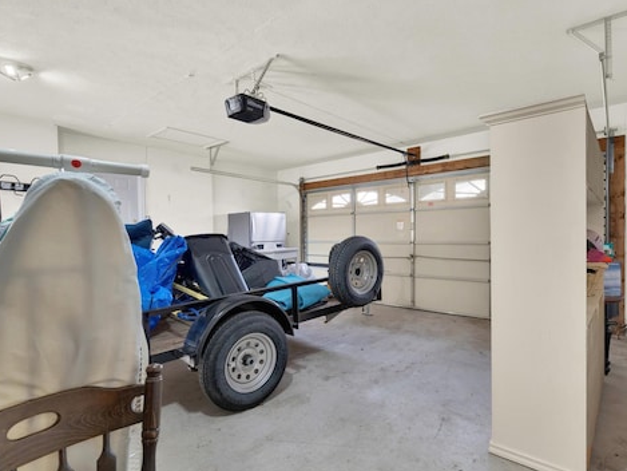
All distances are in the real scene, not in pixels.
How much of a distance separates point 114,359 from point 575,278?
2099 millimetres

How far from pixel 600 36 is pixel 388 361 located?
11.6ft

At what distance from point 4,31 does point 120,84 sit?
40.8 inches

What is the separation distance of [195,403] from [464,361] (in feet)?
8.81

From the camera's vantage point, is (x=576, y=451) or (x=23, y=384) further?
(x=576, y=451)

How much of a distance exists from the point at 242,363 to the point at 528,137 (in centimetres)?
255

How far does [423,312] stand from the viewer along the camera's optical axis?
232 inches

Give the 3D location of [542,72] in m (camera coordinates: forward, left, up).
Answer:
(3.24, -2.36, 1.67)

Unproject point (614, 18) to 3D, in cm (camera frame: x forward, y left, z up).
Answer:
(235, -229, 165)

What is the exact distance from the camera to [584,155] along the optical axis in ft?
5.33

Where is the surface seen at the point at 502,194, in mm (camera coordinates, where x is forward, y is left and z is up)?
(1934, -1151, 249)

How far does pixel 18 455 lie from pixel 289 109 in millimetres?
4189

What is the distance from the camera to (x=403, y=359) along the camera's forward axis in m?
3.60

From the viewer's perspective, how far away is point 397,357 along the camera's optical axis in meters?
3.65

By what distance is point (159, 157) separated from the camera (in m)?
6.22

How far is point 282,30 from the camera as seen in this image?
2.58 meters

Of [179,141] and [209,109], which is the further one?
[179,141]

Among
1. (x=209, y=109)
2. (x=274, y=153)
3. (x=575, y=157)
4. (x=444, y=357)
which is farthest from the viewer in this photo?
(x=274, y=153)

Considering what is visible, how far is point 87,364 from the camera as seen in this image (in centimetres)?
88

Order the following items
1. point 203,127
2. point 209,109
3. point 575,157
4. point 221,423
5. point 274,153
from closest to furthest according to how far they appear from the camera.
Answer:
point 575,157 → point 221,423 → point 209,109 → point 203,127 → point 274,153

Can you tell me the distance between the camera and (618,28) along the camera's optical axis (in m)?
2.49

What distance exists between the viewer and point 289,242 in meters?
8.26
